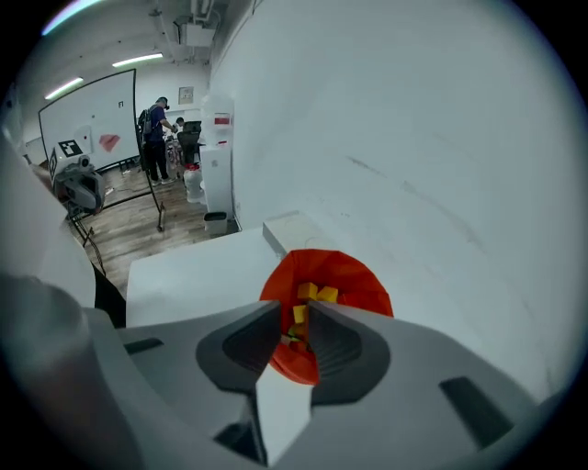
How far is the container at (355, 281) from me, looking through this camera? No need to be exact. approximately 210 millimetres
